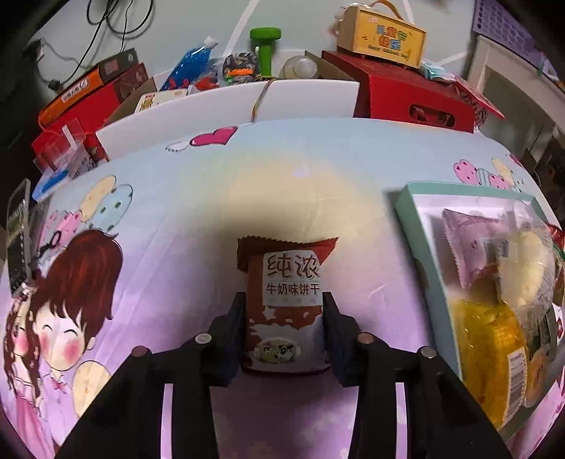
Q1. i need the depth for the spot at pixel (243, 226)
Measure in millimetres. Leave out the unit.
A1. 155

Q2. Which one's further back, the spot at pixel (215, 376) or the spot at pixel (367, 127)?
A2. spot at pixel (367, 127)

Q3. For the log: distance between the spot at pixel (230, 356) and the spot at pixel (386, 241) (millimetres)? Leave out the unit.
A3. 130

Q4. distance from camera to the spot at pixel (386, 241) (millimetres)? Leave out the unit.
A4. 148

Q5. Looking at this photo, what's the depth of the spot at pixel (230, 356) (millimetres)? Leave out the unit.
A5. 75

